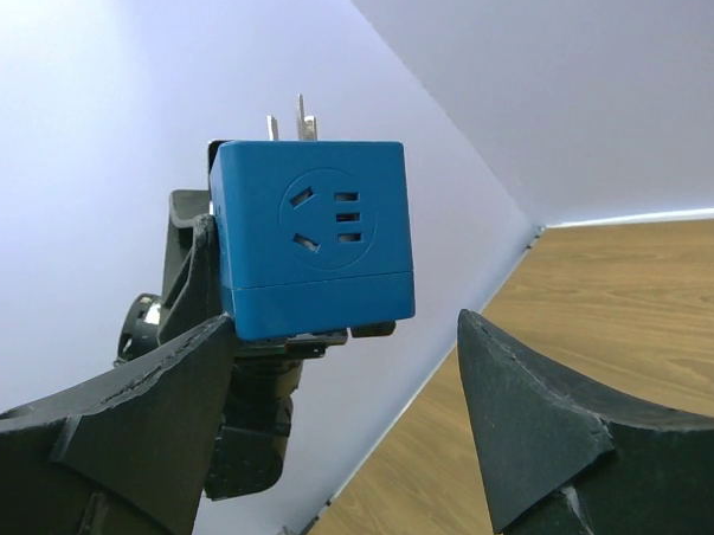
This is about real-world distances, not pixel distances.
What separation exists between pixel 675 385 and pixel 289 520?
629 mm

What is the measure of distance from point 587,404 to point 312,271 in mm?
84

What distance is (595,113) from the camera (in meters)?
0.654

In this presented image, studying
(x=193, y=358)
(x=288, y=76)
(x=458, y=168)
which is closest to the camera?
(x=193, y=358)

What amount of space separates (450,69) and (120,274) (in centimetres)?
61.9

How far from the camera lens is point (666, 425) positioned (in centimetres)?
6.0

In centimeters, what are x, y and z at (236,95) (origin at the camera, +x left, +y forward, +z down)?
(19.1, 73.7, -27.2)

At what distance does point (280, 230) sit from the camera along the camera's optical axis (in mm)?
136

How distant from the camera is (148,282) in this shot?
69.1cm

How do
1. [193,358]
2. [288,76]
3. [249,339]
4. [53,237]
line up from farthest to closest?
1. [288,76]
2. [53,237]
3. [249,339]
4. [193,358]

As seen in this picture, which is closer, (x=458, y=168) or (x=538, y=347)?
(x=538, y=347)

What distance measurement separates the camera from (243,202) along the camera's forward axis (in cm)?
13.4

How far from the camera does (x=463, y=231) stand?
904 millimetres

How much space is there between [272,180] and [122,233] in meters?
0.633

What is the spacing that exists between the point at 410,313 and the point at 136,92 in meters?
0.689

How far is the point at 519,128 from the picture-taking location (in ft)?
2.564

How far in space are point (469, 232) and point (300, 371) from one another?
2.134 feet

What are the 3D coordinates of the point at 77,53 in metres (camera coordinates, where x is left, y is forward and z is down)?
(0.393, 0.654, -0.301)

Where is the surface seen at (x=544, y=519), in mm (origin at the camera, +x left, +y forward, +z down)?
(-32, 80, 44)

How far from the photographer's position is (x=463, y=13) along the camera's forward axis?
675 millimetres

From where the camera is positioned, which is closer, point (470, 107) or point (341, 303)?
point (341, 303)

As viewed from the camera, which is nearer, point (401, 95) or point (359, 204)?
point (359, 204)

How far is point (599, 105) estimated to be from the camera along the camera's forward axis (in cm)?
63.9
